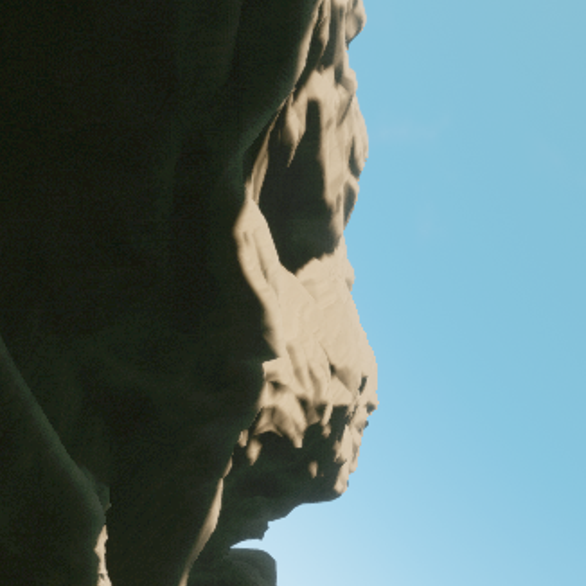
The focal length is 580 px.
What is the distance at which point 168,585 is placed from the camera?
3150 centimetres

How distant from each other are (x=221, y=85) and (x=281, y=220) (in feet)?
92.2

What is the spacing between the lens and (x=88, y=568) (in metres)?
18.3

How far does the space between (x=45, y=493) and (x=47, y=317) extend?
611 cm

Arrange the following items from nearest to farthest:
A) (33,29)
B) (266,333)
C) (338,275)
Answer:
1. (33,29)
2. (266,333)
3. (338,275)

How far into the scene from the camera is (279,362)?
125ft

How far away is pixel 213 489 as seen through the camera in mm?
33041

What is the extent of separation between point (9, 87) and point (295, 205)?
3522 centimetres

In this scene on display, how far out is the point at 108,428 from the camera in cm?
2553

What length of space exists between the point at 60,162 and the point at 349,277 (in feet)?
144

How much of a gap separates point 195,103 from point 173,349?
10.8 m

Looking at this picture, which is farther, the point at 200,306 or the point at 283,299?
the point at 283,299

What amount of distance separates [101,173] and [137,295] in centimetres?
483

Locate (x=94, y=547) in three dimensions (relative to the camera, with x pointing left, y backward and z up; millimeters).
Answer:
(6919, -19751, -9012)

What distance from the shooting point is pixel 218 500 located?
33694 millimetres

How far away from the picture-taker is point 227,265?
89.0 ft

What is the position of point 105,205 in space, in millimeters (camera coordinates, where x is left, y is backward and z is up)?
(6268, -20591, 2753)

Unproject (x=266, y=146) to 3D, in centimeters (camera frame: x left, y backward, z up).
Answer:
(160, -4119, 963)

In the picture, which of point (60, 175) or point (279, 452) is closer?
point (60, 175)

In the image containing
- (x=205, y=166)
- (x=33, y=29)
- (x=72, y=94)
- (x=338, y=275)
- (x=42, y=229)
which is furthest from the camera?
(x=338, y=275)

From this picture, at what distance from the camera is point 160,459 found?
2931 centimetres

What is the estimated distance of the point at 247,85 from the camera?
2538cm

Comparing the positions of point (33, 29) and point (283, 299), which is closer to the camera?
point (33, 29)
